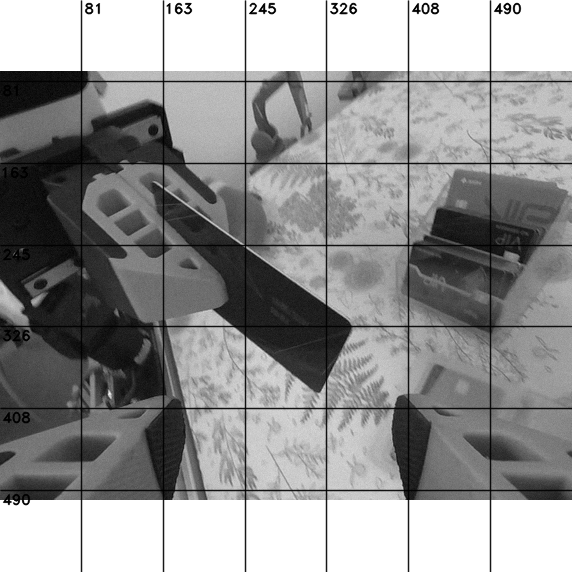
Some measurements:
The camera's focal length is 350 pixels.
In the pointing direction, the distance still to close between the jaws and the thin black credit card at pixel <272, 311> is four centimetres.
